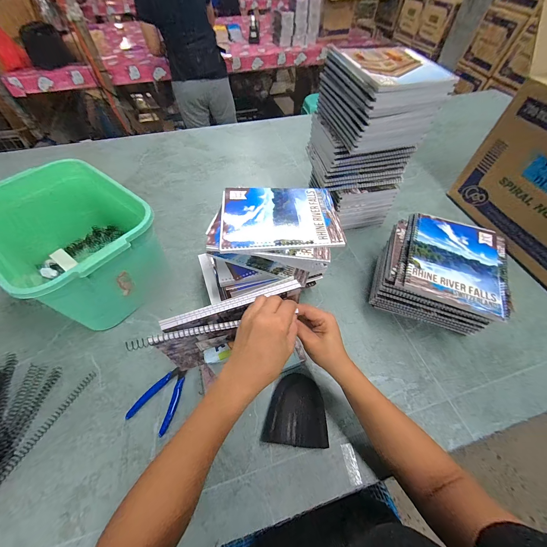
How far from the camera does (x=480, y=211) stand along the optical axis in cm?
68.4

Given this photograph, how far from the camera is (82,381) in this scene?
45.1cm

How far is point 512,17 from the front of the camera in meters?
1.713

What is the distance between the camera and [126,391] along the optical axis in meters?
0.444

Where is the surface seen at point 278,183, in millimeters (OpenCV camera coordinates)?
(16, -284, 773)

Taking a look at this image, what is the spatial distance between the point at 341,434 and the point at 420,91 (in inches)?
24.32

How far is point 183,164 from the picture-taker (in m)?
0.872

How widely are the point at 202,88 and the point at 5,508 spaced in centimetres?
198.3

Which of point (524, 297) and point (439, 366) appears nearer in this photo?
point (439, 366)

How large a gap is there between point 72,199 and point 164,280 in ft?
1.054

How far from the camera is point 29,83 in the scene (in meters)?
1.573

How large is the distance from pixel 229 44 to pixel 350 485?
2679mm

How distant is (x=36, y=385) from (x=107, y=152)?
0.836 metres

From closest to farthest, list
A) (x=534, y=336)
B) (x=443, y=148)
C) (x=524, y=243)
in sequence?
(x=534, y=336) → (x=524, y=243) → (x=443, y=148)

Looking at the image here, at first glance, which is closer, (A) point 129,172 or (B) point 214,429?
(B) point 214,429

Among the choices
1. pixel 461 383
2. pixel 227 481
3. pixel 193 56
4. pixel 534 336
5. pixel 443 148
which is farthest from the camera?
pixel 193 56

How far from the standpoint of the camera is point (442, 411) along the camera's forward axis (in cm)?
43.0

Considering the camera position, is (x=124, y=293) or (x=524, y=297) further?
(x=524, y=297)

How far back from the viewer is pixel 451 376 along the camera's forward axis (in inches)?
18.14

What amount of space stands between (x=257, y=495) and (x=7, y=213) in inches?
27.58

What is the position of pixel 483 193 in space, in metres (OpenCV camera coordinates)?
(0.579, -0.220, 0.673)

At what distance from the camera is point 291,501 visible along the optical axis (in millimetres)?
359

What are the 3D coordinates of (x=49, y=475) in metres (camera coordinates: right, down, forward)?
(-0.346, 0.312, 0.377)
